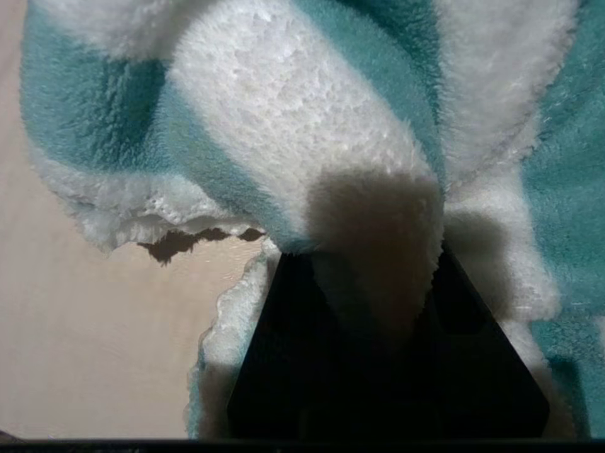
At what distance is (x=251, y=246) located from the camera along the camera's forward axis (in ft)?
0.496

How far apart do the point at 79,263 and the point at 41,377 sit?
0.145 feet

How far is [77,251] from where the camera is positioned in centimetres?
15.6

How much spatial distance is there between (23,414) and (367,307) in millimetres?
146

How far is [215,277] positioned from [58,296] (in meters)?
0.059

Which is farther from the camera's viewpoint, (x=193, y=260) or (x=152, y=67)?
(x=193, y=260)

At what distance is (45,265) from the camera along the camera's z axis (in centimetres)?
15.7

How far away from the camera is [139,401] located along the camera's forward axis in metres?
0.152

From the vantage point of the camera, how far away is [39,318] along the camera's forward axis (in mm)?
157

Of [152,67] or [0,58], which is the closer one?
[152,67]

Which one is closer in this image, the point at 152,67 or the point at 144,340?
the point at 152,67

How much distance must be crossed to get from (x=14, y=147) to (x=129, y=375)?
0.092 m

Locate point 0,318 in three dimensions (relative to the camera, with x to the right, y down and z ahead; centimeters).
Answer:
(-11.2, 3.4, 15.8)

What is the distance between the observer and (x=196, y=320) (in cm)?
15.2

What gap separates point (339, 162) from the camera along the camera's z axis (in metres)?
0.081

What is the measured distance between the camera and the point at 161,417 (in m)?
0.151

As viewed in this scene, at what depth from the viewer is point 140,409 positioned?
0.152m

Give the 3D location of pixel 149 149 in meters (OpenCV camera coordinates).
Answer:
(-0.036, -0.018, 0.100)

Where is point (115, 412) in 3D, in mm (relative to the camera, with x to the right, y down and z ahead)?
(-68, 68, 153)

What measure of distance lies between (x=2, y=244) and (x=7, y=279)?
13mm
